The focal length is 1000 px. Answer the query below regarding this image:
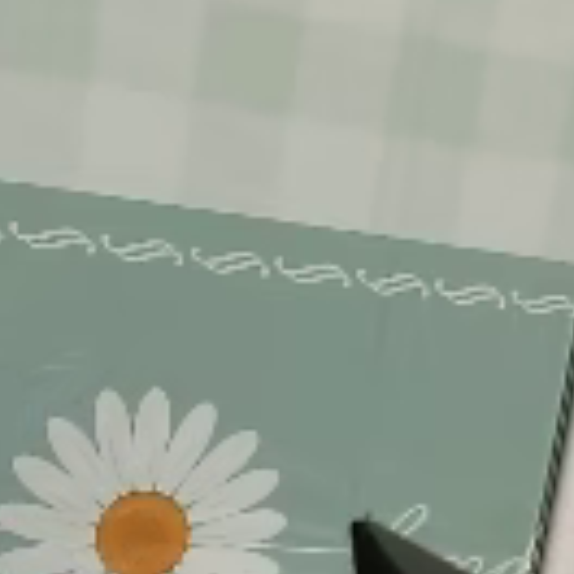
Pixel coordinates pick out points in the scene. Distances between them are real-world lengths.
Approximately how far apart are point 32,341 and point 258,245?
0.324 ft

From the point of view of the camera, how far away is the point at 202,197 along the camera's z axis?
0.398 m

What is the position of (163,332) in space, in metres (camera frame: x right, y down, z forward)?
(-0.049, 0.018, 0.396)

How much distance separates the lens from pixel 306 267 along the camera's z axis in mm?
415

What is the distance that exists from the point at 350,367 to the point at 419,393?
35 mm

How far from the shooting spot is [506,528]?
45.6 centimetres

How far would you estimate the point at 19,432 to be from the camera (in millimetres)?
378

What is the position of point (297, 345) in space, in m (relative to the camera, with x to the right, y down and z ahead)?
(0.004, 0.024, 0.416)

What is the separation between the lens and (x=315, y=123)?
1.349ft

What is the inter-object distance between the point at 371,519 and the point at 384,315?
90mm

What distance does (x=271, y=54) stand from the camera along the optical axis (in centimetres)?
40.3

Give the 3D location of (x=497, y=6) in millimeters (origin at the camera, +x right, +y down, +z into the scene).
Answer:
(85, -115, 435)

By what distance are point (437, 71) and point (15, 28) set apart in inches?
6.78

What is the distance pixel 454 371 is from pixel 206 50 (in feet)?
0.564

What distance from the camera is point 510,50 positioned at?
43.8 centimetres

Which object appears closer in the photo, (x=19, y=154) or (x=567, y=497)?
(x=19, y=154)

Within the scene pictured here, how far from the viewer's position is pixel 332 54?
411 millimetres

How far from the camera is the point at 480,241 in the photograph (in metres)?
0.441

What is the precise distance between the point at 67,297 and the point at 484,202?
182mm
